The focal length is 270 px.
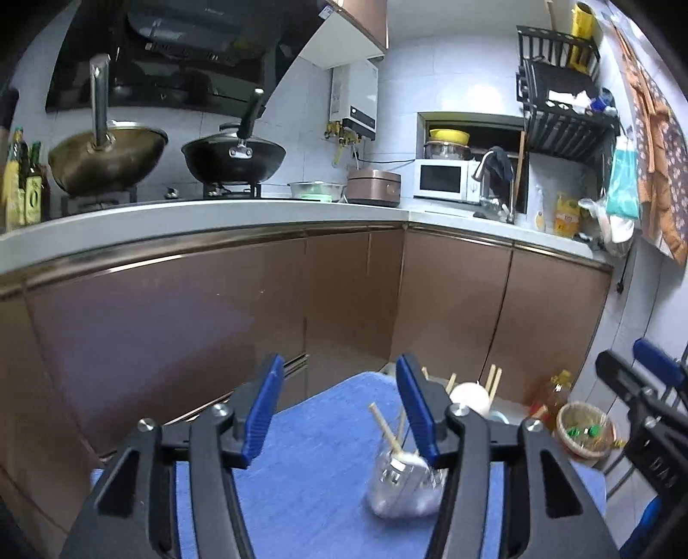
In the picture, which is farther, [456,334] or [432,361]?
[432,361]

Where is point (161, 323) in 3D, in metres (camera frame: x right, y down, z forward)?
(-0.282, 0.053, 0.346)

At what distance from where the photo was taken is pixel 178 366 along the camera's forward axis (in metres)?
0.382

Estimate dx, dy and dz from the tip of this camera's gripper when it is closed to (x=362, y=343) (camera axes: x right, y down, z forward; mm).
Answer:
(84, 166, 833)

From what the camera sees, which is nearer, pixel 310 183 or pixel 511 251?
pixel 511 251

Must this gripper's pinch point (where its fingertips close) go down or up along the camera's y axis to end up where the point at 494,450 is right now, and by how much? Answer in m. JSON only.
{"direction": "down", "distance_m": 0.019}

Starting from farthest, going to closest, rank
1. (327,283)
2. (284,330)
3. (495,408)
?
(495,408) → (327,283) → (284,330)

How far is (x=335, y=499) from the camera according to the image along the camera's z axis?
0.258 m

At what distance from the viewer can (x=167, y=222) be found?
0.315m

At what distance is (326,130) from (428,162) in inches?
25.07

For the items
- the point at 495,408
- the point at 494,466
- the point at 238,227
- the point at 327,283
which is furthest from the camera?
the point at 495,408

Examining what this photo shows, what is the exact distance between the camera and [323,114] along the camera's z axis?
4.126 ft

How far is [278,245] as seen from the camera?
0.523 meters

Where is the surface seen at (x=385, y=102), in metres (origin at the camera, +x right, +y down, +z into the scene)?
(0.307, -1.280, 1.451)

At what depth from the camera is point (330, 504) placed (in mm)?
251

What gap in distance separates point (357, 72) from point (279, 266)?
140.3 cm

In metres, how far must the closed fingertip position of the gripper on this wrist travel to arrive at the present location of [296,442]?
0.304

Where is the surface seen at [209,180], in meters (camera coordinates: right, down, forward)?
(-0.368, -0.307, 0.632)

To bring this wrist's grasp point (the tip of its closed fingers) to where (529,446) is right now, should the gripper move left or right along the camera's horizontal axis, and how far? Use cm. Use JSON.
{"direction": "right", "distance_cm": 6.0}

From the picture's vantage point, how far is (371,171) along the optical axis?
1.315 metres

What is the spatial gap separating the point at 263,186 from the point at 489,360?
1.241 meters

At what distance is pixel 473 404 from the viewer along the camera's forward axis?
224 millimetres

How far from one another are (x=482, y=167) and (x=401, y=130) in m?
0.677

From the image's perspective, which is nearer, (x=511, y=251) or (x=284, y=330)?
(x=284, y=330)

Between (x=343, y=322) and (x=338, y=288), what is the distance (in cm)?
12.7

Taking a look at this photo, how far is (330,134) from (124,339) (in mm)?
1451

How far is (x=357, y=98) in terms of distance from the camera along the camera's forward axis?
1226mm
